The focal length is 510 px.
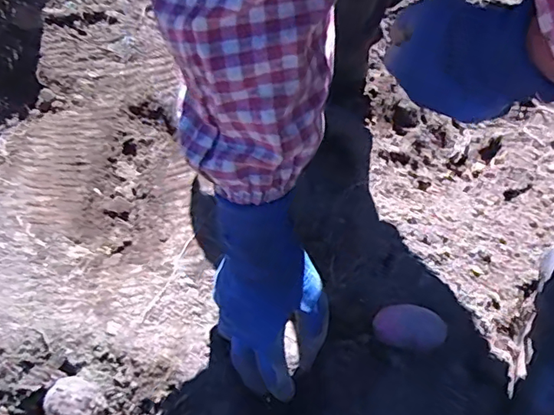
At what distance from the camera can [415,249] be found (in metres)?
0.616

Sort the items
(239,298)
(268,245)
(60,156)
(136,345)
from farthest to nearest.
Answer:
(60,156)
(136,345)
(239,298)
(268,245)

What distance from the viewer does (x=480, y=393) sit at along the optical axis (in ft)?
1.716

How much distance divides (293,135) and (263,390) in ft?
0.845

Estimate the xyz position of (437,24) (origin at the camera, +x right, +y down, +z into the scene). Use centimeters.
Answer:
(11.0, -12.6, 35.1)

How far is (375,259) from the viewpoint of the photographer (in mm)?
609

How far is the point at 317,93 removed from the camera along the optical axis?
0.324m

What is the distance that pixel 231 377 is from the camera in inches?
18.06

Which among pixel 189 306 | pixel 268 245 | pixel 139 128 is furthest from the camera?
pixel 139 128

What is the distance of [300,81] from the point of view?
0.295 metres

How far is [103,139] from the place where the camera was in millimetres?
718

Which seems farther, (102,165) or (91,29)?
(91,29)

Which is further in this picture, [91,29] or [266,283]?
[91,29]

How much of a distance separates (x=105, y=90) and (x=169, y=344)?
45.2 cm

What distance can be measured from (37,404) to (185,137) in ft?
0.960

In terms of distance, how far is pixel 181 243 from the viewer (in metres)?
0.585

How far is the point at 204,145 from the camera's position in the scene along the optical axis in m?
0.348

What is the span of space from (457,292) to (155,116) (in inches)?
19.06

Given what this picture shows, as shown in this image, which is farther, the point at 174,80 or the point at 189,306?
the point at 174,80

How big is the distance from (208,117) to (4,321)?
296 millimetres

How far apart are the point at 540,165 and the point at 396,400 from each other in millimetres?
464

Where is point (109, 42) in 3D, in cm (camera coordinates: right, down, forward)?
(-26.6, -26.3, 79.6)

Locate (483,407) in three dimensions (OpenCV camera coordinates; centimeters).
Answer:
(19.8, 19.2, 51.1)
